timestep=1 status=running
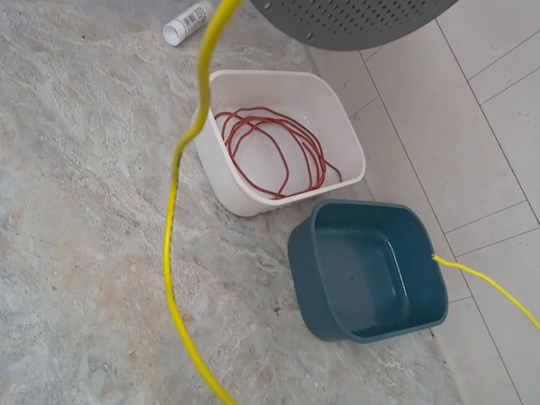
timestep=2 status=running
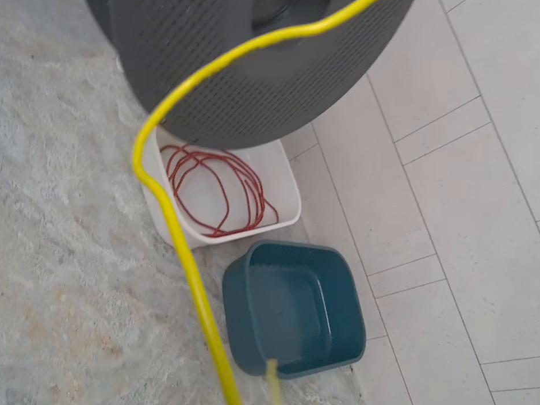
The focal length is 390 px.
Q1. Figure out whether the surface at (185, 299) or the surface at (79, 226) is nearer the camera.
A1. the surface at (79, 226)

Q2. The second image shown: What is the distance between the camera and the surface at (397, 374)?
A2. 0.638 m

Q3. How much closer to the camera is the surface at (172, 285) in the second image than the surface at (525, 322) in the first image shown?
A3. 0.089 m

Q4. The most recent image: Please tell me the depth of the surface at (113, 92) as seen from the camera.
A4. 0.497 m

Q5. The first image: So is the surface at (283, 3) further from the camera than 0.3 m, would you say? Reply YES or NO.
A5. NO

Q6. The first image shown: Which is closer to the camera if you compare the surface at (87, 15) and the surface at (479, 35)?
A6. the surface at (87, 15)

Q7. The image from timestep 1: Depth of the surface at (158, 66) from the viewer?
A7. 0.485 m

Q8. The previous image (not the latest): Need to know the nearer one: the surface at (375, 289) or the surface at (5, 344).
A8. the surface at (5, 344)

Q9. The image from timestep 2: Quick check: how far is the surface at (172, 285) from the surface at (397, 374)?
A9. 0.414 m

